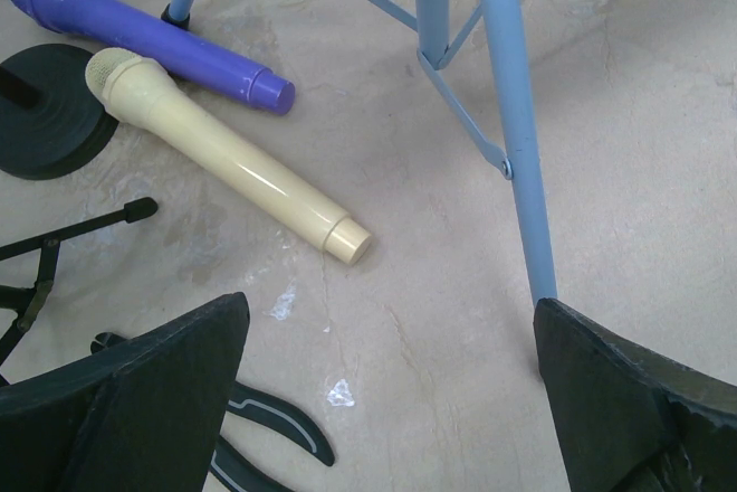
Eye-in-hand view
> To crop the purple microphone seen at (146,34) out of the photo while keeping the tan microphone seen at (223,162), which edge should you trim from: top or bottom?
A. bottom
B. top
B. top
> With pixel rows counted downward from the top edge, which has the smaller row number, the tan microphone seen at (223,162) or the purple microphone seen at (146,34)?
A. the tan microphone
B. the purple microphone
B. the purple microphone
> Which way, left or right, should the robot turn its wrist to bring the purple microphone seen at (146,34) to the middle of the picture?
A. right
B. left
B. left
